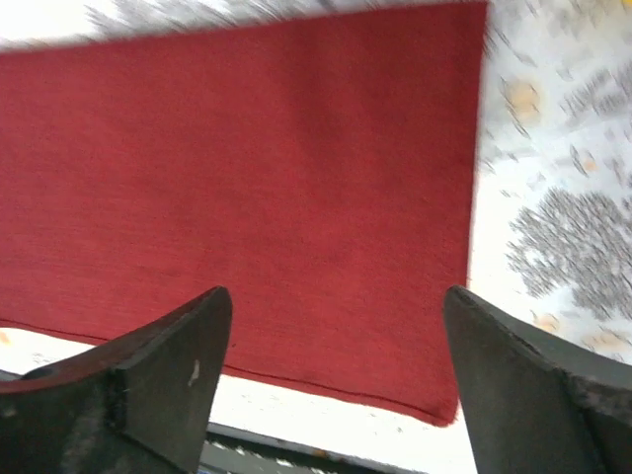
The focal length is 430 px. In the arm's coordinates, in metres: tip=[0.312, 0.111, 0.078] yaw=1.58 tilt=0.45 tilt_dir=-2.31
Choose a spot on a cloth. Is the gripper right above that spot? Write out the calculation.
Cloth: at (152, 168)
Where the gripper would land: (390, 198)
Error right in the image ≈ -0.144 m
Error up in the image ≈ -0.003 m
Image right, in the arm's axes = (cos(yaw), sin(yaw)) = (cos(1.58), sin(1.58)) = (-0.009, 1.000)
Image up, in the arm's axes = (-sin(yaw), cos(yaw)) = (-1.000, -0.009)
Move = error right × image right + error up × image up = -0.144 × (-0.009, 1.000) + (-0.003) × (-1.000, -0.009) = (0.004, -0.144) m
New position = tip + move = (0.312, 0.111) + (0.004, -0.144) = (0.316, -0.033) m
Length of the move = √(0.004² + (-0.144)²) = 0.144 m
Lined up (within 0.02 m)? 0.144 ≥ 0.02, so no
